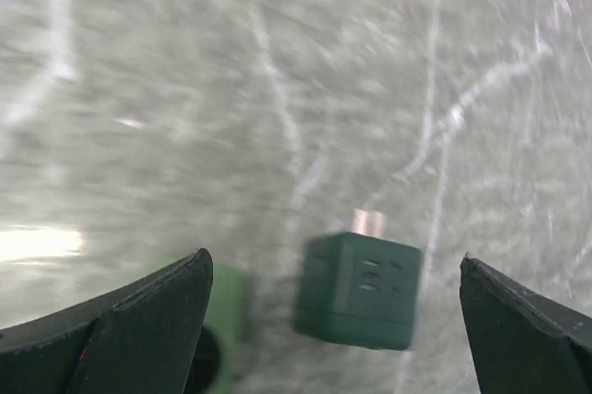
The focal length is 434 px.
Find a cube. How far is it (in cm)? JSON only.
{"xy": [359, 291], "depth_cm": 22.3}
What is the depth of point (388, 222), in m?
0.303
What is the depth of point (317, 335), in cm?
22.1
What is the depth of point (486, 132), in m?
0.358
